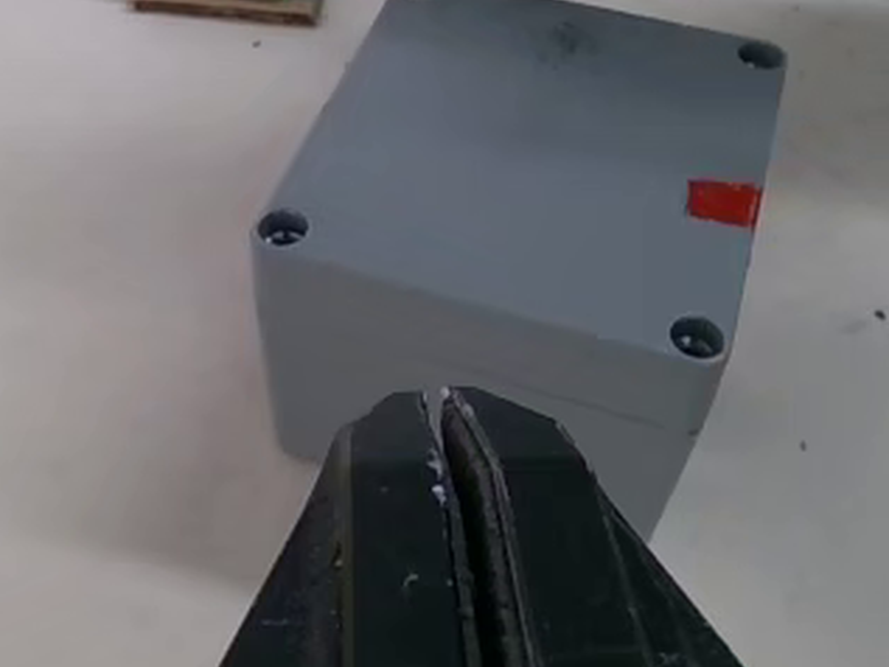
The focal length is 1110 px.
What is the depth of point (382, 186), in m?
0.174
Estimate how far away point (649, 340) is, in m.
0.154
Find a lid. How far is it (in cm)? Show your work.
Position in the image: (542, 189)
Endpoints: (318, 124), (755, 214)
Size in pixels = √((755 - 318)² + (214 - 124)²) = 446 px
True size ≈ 7.0 cm
Depth = focal length × true size / size in pixels = 1110 × 7.0 / 446 = 17.4 cm
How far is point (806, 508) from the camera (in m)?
0.199
